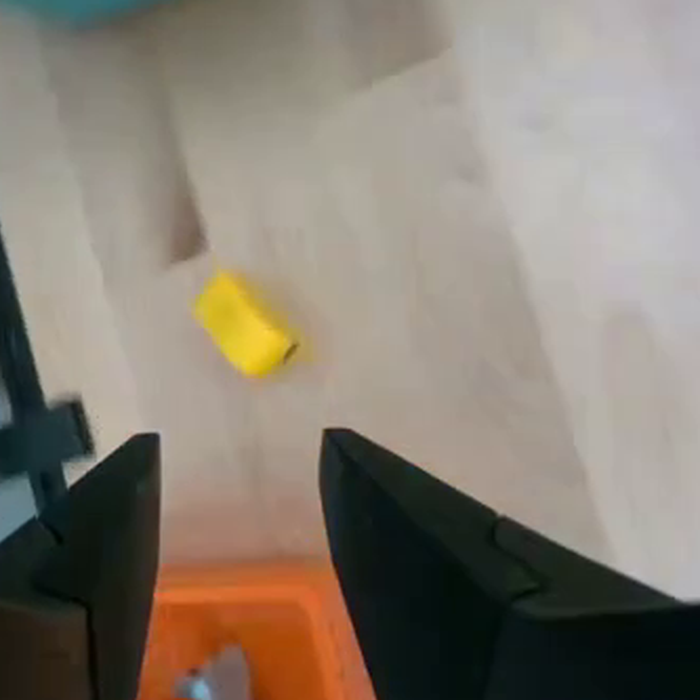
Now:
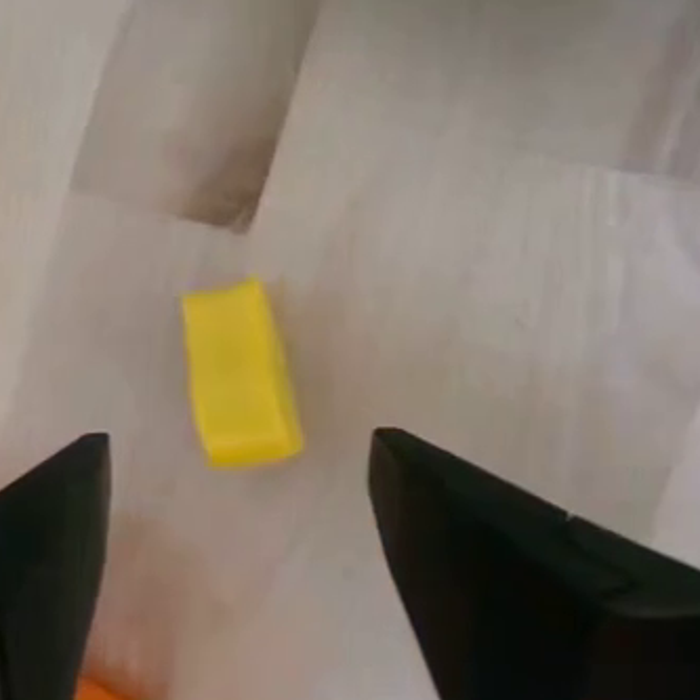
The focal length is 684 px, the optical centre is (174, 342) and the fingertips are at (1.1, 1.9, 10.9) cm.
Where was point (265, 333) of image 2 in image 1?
[238, 292]
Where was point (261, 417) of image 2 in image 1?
[259, 335]
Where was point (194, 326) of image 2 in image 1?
[203, 315]
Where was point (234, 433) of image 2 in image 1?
[251, 353]
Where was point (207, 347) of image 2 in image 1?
[214, 321]
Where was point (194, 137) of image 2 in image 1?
[153, 221]
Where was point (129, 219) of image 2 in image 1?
[144, 285]
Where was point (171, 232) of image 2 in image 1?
[168, 277]
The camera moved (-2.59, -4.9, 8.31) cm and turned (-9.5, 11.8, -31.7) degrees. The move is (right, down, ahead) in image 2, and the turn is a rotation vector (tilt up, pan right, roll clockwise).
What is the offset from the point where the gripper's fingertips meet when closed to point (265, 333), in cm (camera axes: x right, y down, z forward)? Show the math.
Same point in image 1: (238, 292)
Lens distortion: small
Corrected for the turn = (238, 292) rotated by (9.5, -11.8, 31.7) degrees = (152, 185)
Shift in y = 185 − 333 = -148 px
Pixels from centre = 185 − 342 = -157 px
Depth = (focal length × move down − pixels from centre × move ahead) / shift = (684 × (-4.9) − (-157) × 8.31) / (-148) = (-3351.6 − (-1304.67)) / (-148) = -2046.93 / (-148) = 13.8 cm
Right of the camera = (x − centre x) × depth / focal length = (265 − 174) × 13.8 / 684 = 1.8 cm
Down from the camera = (y − centre y) × depth / focal length = (333 − 342) × 13.8 / 684 = -0.2 cm
From the fingertips = (right, down, depth) − fingertips = (1.8, -0.2, 13.8) − (1.1, 1.9, 10.9) = (0.7, -2.1, 2.9) cm
Between the fingers? no
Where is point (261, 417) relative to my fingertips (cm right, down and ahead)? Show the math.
Same point in image 1: (259, 335)
Lens distortion: small
Corrected for the turn = (259, 335) rotated by (9.5, -11.8, 31.7) degrees = (146, 234)
Shift in y = 234 − 417 = -183 px
Pixels from centre = 234 − 342 = -108 px
Depth = (focal length × move down − pixels from centre × move ahead) / shift = (684 × (-4.9) − (-108) × 8.31) / (-183) = (-3351.6 − (-897.48)) / (-183) = -2454.12 / (-183) = 13.4 cm
Right of the camera = (x − centre x) × depth / focal length = (261 − 174) × 13.4 / 684 = 1.7 cm
Down from the camera = (y − centre y) × depth / focal length = (417 − 342) × 13.4 / 684 = 1.5 cm
From the fingertips = (right, down, depth) − fingertips = (1.7, 1.5, 13.4) − (1.1, 1.9, 10.9) = (0.6, -0.4, 2.5) cm
Between the fingers? no
